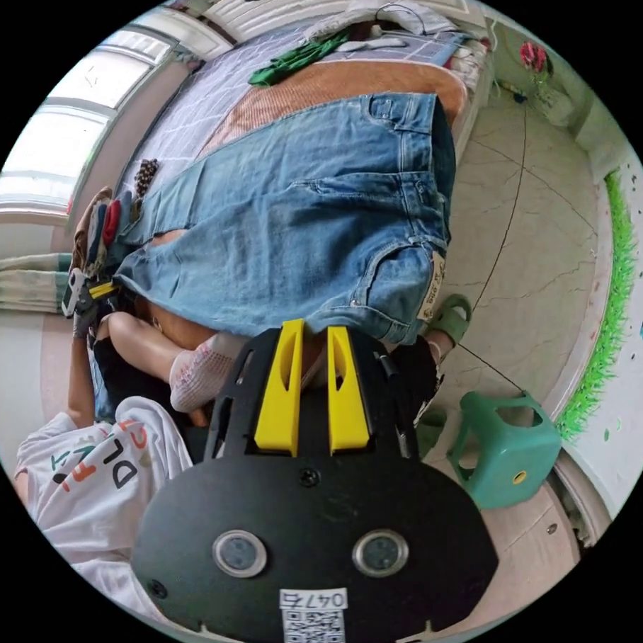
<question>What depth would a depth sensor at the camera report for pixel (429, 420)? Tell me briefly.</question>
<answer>72.4 centimeters from the camera.</answer>
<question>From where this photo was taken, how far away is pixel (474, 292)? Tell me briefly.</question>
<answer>Somewhere near 67.2 centimeters.</answer>
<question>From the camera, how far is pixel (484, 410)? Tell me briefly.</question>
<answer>Pixel (484, 410) sits about 57.5 centimeters away.</answer>
